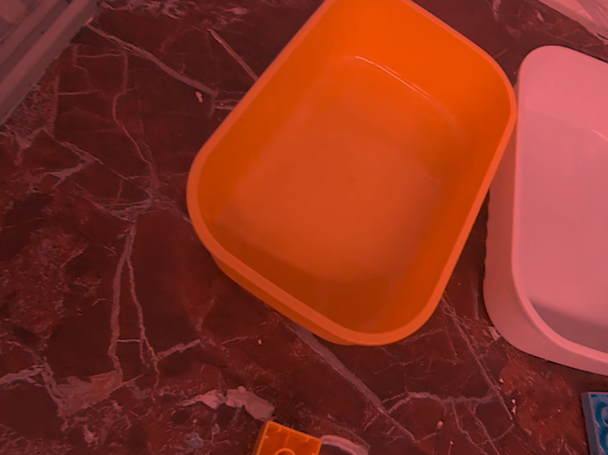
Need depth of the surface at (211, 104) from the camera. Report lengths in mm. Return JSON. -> {"result_mm": 389}
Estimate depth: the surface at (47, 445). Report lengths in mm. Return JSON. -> {"result_mm": 291}
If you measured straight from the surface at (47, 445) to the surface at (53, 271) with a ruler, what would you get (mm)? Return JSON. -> {"result_mm": 95}
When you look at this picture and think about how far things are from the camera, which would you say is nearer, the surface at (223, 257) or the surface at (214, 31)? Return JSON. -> {"result": "surface at (223, 257)"}
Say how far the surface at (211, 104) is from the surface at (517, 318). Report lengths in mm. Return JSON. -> {"result_mm": 267}
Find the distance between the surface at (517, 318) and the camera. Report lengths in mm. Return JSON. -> {"result_mm": 310}
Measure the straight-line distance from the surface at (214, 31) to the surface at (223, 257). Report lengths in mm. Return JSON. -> {"result_mm": 218}
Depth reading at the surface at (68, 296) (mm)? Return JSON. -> {"result_mm": 322}
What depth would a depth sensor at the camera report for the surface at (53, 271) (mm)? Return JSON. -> {"result_mm": 326}
